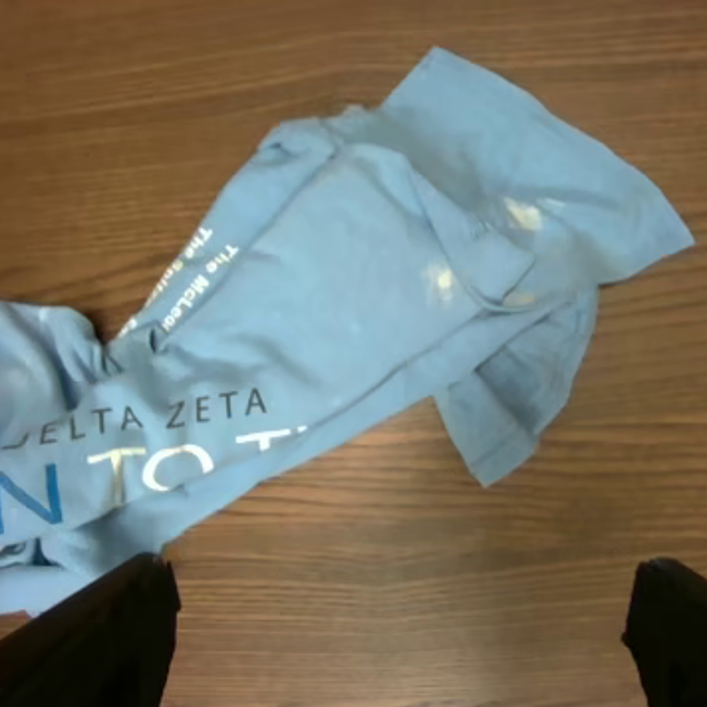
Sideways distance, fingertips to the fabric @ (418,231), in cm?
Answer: 0.7 right
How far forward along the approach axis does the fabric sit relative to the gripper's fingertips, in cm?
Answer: 27.0
